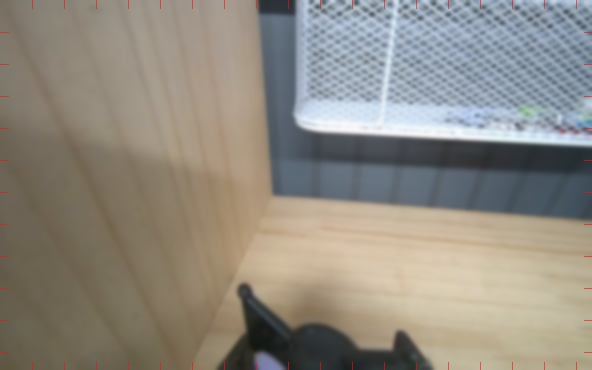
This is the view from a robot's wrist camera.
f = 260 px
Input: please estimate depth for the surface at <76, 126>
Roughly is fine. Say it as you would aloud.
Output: Seven centimetres.
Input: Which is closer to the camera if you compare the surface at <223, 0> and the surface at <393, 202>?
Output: The surface at <223, 0>.
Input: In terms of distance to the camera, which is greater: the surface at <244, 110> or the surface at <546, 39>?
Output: The surface at <546, 39>.
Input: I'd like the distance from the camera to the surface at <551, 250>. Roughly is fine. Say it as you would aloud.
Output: Seventeen centimetres.
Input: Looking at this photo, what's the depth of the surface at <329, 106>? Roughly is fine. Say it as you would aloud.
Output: Twenty centimetres.
